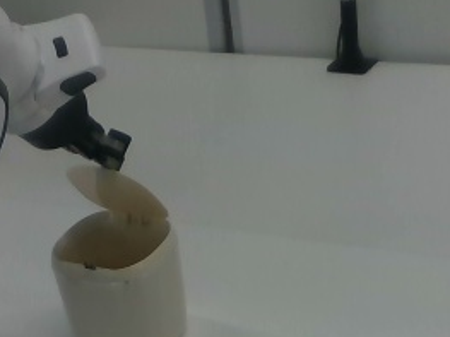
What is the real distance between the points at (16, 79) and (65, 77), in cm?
4.6
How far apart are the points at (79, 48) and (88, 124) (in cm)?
9.8
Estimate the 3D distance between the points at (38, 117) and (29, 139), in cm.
5.2
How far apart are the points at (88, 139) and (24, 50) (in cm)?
13.6
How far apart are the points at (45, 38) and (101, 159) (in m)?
0.18
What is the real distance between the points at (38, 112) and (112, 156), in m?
0.12
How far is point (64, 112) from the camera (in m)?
0.97
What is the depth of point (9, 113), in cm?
92.0
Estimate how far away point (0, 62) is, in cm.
86.9
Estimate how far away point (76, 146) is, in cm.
103.2
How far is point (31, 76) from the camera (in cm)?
91.1
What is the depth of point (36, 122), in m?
0.94
